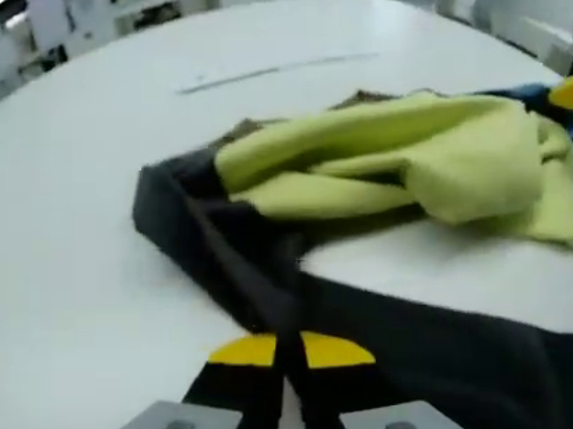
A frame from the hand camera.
Using depth, how far is the thin pale strip at pixel (276, 69) from the point at (252, 317)?
A. 205.0cm
B. 31.5cm
C. 109.8cm
D. 58.8cm
B
Between the thin pale strip at pixel (276, 69) and the point at (348, 165), which is further from where the shot was taken?
A. the thin pale strip at pixel (276, 69)
B. the point at (348, 165)
A
If I'm looking through this camera, how far away is the point at (463, 249)?
A. 52.1cm
B. 95.3cm
C. 15.6cm
D. 28.5cm
C
